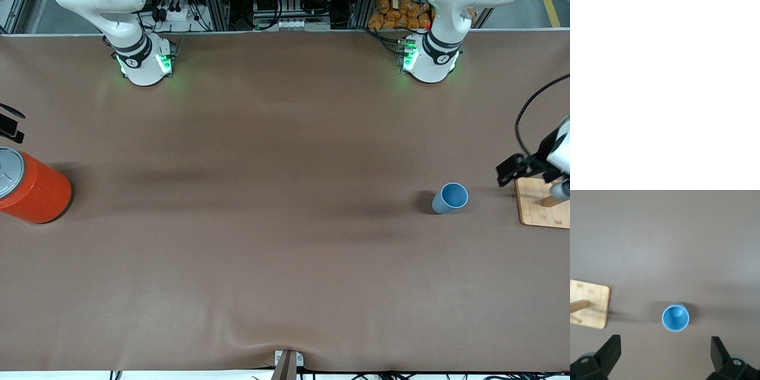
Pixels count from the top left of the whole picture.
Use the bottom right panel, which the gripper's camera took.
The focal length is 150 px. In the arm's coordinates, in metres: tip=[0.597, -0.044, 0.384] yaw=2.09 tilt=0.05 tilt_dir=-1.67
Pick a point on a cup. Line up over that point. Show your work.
Cup: pixel (675, 318)
Spot straight below the gripper: (677, 297)
Error right in the picture ≈ -0.009 m
Error up in the picture ≈ -0.072 m
Picture right, in the arm's axes = (cos(yaw), sin(yaw)) = (cos(2.09), sin(2.09)) = (-0.496, 0.868)
Picture up, in the arm's axes = (-sin(yaw), cos(yaw)) = (-0.868, -0.496)
Move = error right × picture right + error up × picture up = -0.009 × (-0.496, 0.868) + (-0.072) × (-0.868, -0.496) = (0.067, 0.028) m
Target = tip + move = (0.597, -0.044) + (0.067, 0.028) = (0.664, -0.016) m
Length of the move = √(0.067² + 0.028²) = 0.073 m
Already lined up (within 0.02 m)? 0.073 ≥ 0.02, so no
